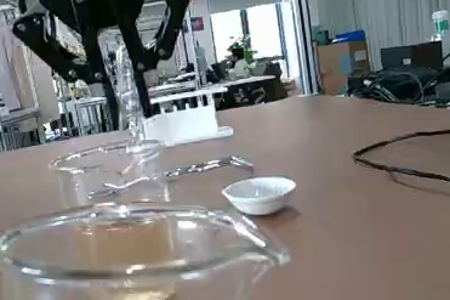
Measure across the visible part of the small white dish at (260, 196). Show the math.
Real size ~ 5.7 cm
Edge pixels: (226, 197), (289, 194)
Size in the image = sqrt((289 - 226)**2 + (197 - 194)**2) = 63 px
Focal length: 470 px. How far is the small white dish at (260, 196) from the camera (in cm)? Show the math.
Distance = focal length * real size / size in the image = 470 * 5.7 / 63 = 42.5 cm
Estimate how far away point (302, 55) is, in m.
1.449
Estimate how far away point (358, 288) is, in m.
0.282
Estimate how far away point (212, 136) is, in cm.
95.7
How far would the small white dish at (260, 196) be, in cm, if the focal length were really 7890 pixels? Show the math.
Distance = focal length * real size / size in the image = 7890 * 5.7 / 63 = 713.9 cm
